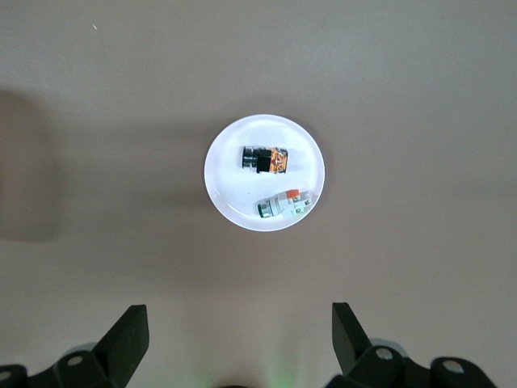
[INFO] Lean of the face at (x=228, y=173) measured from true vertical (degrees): 87 degrees
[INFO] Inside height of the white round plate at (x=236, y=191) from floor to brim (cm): 1.4 cm
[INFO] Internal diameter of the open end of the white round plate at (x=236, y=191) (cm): 17.4 cm
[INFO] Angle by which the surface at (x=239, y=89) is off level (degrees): 0 degrees
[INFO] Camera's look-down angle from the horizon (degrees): 72 degrees
